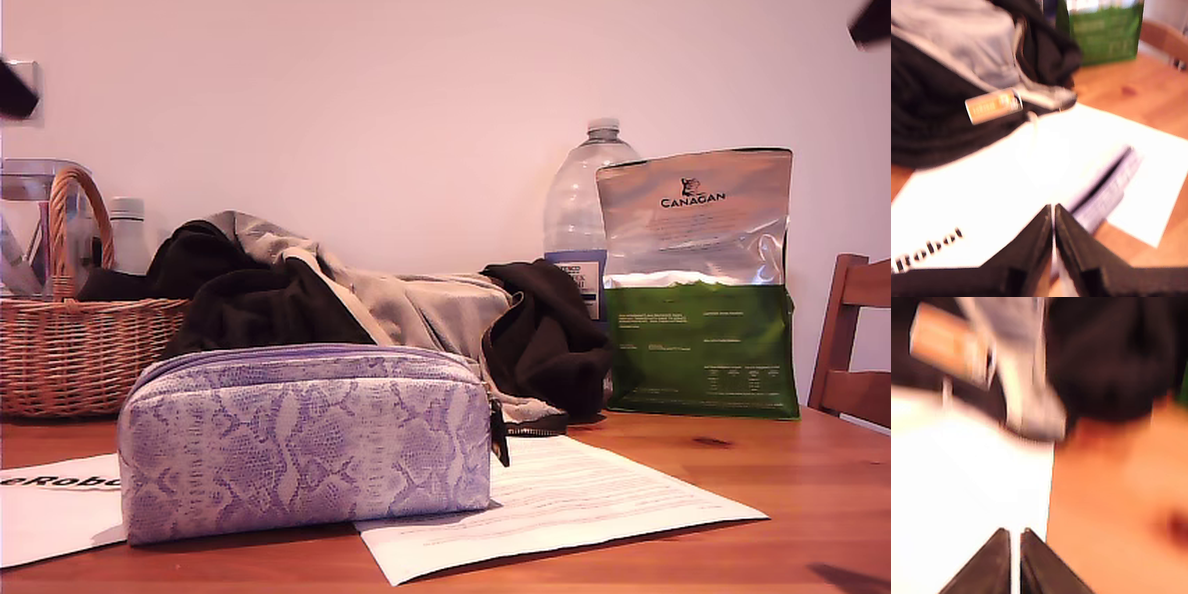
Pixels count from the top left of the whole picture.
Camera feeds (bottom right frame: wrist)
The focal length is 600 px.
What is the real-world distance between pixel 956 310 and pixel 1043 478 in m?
0.203

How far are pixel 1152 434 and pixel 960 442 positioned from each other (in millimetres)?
163

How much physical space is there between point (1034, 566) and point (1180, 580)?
318 millimetres

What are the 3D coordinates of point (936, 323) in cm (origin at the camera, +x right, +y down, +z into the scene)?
(-9.8, -11.8, 57.0)

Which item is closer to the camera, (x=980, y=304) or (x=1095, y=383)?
(x=1095, y=383)

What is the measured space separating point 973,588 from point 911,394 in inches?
17.24

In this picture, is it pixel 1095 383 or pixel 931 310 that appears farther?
pixel 931 310

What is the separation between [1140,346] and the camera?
19.78 inches

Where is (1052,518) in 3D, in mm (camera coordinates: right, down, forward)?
(9, 52, 434)

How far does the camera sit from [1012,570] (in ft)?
0.381

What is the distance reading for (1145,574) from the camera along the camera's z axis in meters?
0.407

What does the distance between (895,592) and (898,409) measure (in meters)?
0.179

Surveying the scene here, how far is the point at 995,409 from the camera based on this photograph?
1.654 feet

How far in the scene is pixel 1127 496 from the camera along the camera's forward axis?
0.459 meters

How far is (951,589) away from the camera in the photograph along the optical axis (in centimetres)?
10.1

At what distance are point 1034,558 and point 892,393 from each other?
1.417ft

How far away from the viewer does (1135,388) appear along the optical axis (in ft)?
1.622

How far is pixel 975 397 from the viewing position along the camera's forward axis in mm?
512

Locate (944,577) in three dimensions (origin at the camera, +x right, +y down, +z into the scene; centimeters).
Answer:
(-6.1, 8.5, 38.8)

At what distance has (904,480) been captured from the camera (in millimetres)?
448
